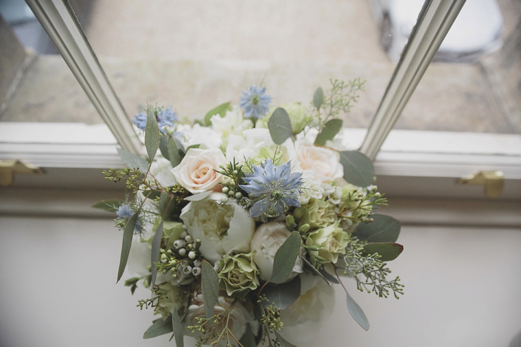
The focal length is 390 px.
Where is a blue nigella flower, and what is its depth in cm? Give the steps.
Position in the image: (272, 188)
Endpoints: (251, 199), (301, 173)
Size in pixels = sqrt((301 - 251)**2 + (199 - 173)**2) = 56 px
Actual size ~ 5.0 cm
Depth = focal length * actual size / size in pixels = 390 * 5.0 / 56 = 34.8 cm
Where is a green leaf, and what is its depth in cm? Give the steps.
Position in the image: (126, 244)
Endpoints: (116, 282), (136, 212)
Size in pixels = sqrt((136 - 116)**2 + (282 - 212)**2) = 73 px
Actual size ~ 6.9 cm
Depth = focal length * actual size / size in pixels = 390 * 6.9 / 73 = 36.9 cm
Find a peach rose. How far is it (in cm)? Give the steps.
Position in the image: (199, 169)
Endpoints: (179, 183), (223, 155)
Size in pixels = sqrt((223 - 179)**2 + (183 - 155)**2) = 52 px
Actual size ~ 5.3 cm
Depth = focal length * actual size / size in pixels = 390 * 5.3 / 52 = 39.8 cm
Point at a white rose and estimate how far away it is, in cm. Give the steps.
Position in the image: (218, 226)
Endpoints: (183, 209), (249, 242)
Size in pixels = sqrt((249 - 183)**2 + (242 - 209)**2) = 74 px
Actual size ~ 7.5 cm
Depth = focal length * actual size / size in pixels = 390 * 7.5 / 74 = 39.5 cm
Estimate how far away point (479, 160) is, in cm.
59.3
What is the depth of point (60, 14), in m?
0.381
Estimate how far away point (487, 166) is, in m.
0.588
